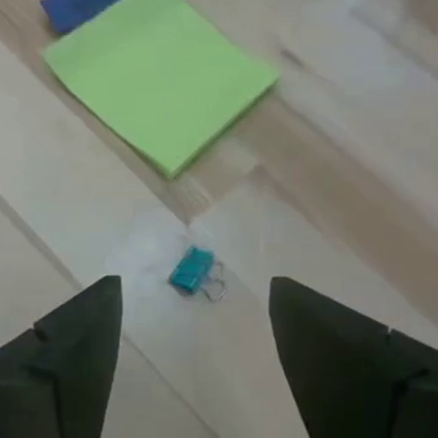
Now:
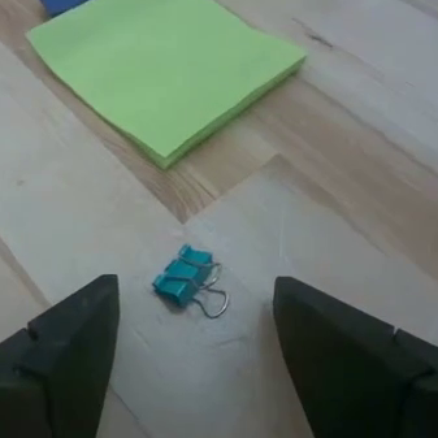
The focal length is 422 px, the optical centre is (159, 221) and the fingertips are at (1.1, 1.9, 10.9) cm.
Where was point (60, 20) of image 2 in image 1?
[70, 38]
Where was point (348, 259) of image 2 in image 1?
[314, 254]
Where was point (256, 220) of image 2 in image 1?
[243, 222]
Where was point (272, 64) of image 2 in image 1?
[252, 85]
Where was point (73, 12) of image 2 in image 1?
[81, 30]
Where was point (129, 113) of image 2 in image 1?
[139, 130]
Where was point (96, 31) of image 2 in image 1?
[103, 50]
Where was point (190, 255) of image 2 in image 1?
[197, 255]
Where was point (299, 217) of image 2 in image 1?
[276, 219]
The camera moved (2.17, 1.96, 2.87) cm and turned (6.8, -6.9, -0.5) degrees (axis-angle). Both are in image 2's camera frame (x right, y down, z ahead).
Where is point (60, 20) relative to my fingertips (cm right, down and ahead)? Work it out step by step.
In image 1: (70, 38)
Lens distortion: small
With the camera's turn undone = (70, 38) rotated by (-6.8, 6.9, 0.5) degrees = (126, 97)
Parallax in y = 97 - 20 = 77 px
Pixels from centre = 97 - 221 = -124 px
Depth = (focal length · move down - pixels from centre · move ahead) / parallax = (422 · 1.96 - (-124) · 2.87) / 77 = (827.12 - (-355.88)) / 77 = 1183 / 77 = 15.4 cm
Right of the camera = (x - centre x) · depth / focal length = (60 - 159) · 15.4 / 422 = -3.6 cm
Down from the camera = (y - centre y) · depth / focal length = (20 - 221) · 15.4 / 422 = -7.3 cm
From the fingertips = (right, down, depth) - fingertips = (-3.6, -7.3, 15.4) - (1.1, 1.9, 10.9) = (-4.7, -9.2, 4.5) cm
Between the fingers? no
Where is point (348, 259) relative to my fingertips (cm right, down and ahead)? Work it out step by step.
In image 1: (314, 254)
Lens distortion: small
With the camera's turn undone = (314, 254) rotated by (-6.8, 6.9, 0.5) degrees = (377, 310)
Parallax in y = 310 - 259 = 51 px
Pixels from centre = 310 - 221 = 89 px
Depth = (focal length · move down - pixels from centre · move ahead) / parallax = (422 · 1.96 - 89 · 2.87) / 51 = (827.12 - 255.43) / 51 = 571.69 / 51 = 11.2 cm
Right of the camera = (x - centre x) · depth / focal length = (348 - 159) · 11.2 / 422 = 5.0 cm
Down from the camera = (y - centre y) · depth / focal length = (259 - 221) · 11.2 / 422 = 1.0 cm
From the fingertips = (right, down, depth) - fingertips = (5.0, 1.0, 11.2) - (1.1, 1.9, 10.9) = (3.9, -0.9, 0.3) cm
Between the fingers? maybe
